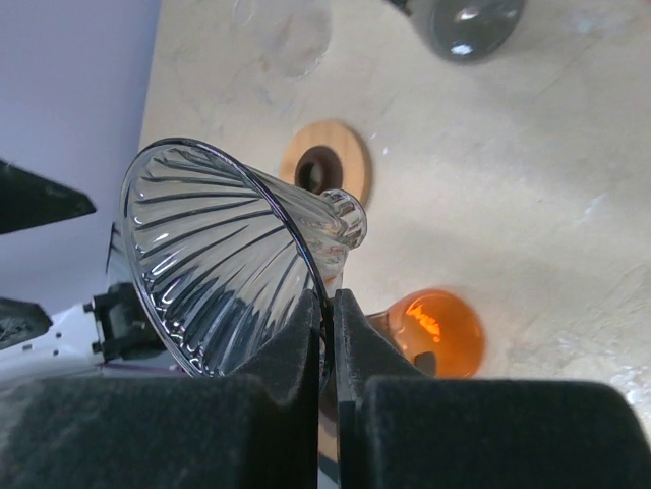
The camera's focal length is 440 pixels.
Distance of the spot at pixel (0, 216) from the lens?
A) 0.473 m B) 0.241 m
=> B
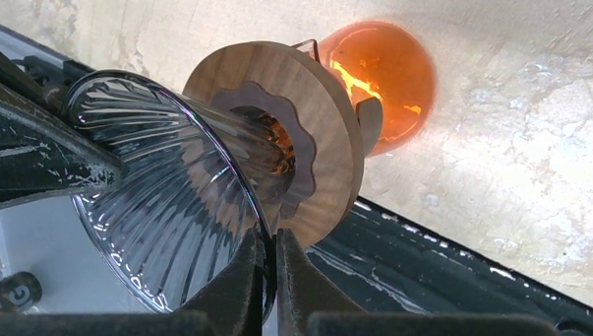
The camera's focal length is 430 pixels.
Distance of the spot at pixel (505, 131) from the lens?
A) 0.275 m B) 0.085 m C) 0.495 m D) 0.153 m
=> A
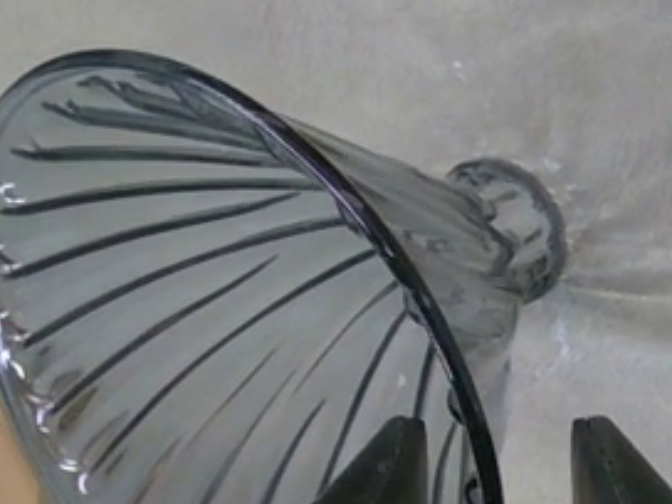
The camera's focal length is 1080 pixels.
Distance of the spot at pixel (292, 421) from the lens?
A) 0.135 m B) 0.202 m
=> B
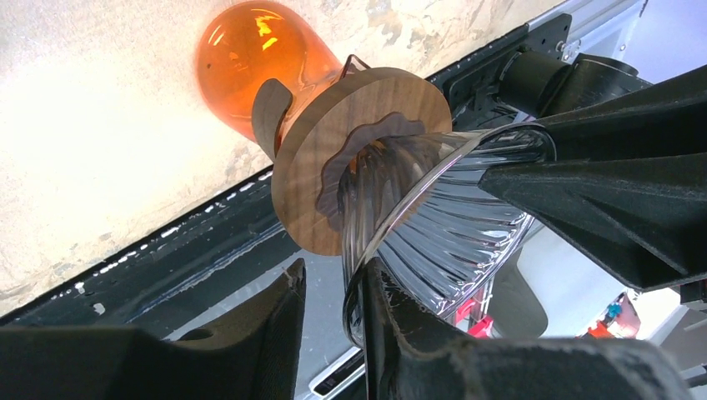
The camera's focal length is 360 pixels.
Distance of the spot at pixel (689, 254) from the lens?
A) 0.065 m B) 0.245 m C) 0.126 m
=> C
